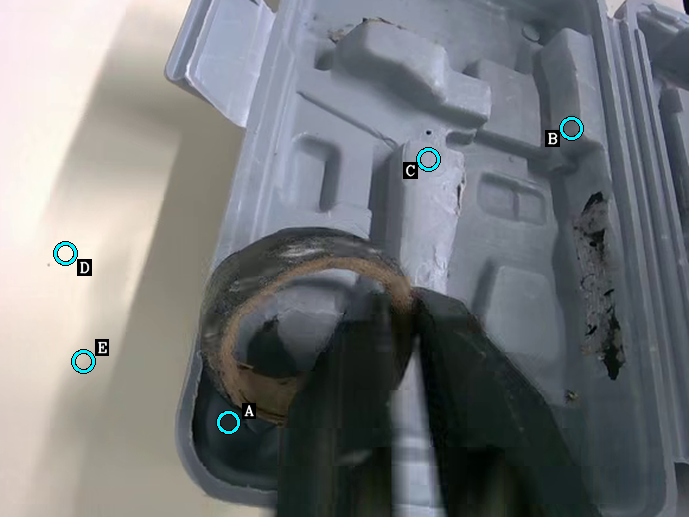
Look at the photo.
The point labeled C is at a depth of 13.1 centimetres.
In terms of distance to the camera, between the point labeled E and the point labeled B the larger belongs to the point labeled B.
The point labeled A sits 9.7 centimetres from the camera.
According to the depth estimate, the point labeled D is 12.1 centimetres from the camera.
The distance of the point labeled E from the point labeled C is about 10.3 centimetres.
